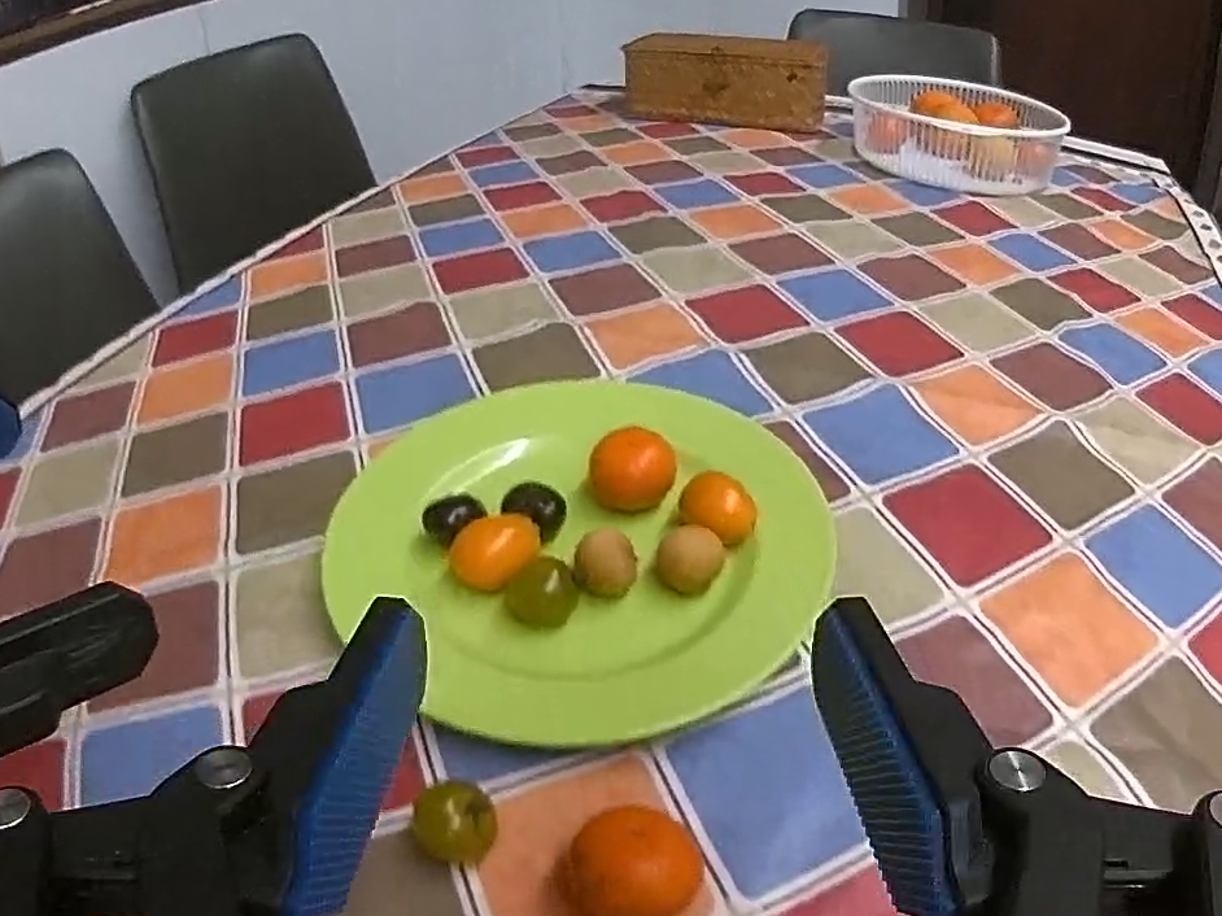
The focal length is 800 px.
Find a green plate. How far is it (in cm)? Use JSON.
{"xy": [737, 645], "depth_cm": 28.7}
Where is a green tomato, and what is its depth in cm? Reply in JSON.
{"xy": [455, 820], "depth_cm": 22.2}
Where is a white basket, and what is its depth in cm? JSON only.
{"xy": [958, 132], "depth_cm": 73.8}
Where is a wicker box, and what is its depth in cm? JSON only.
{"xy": [723, 83], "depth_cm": 93.6}
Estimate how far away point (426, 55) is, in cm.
151.9
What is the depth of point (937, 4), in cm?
194.6
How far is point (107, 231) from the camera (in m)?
0.815
